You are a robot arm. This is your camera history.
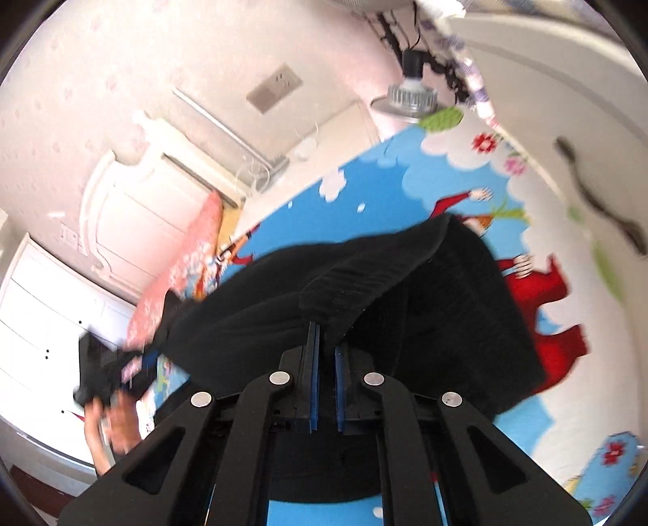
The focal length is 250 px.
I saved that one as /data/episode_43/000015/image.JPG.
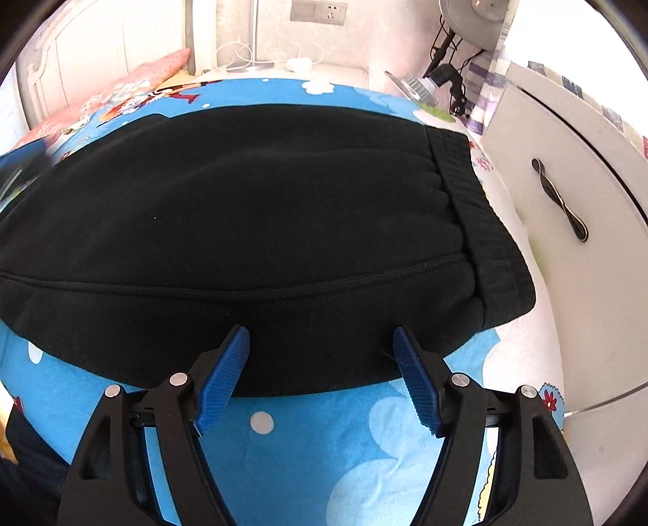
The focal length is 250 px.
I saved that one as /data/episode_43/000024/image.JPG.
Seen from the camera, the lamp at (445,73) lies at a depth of 0.384 m.
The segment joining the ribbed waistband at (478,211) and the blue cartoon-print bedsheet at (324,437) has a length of 0.169 m.
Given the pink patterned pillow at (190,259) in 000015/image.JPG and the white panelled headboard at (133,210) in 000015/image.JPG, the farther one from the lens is the white panelled headboard.
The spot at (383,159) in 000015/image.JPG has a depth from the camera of 0.363 m.
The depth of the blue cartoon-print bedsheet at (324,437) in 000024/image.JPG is 0.106 m.
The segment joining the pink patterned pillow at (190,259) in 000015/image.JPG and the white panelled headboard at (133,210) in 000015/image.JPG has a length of 0.519 m.
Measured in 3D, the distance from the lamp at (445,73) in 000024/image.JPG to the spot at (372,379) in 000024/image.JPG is 0.619 m.
